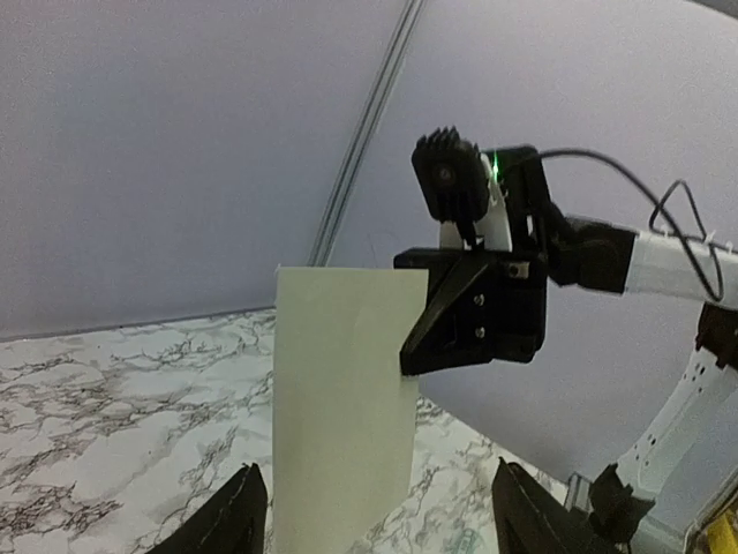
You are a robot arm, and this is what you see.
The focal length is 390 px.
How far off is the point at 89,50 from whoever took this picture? About 35.7 cm.
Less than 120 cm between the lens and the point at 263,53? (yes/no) Yes.
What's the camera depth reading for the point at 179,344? That's 58.7 cm.
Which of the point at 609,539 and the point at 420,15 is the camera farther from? Farther: the point at 420,15
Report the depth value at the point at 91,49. Roughly 35.9 cm.
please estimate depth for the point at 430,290 The depth is 21.6 cm.
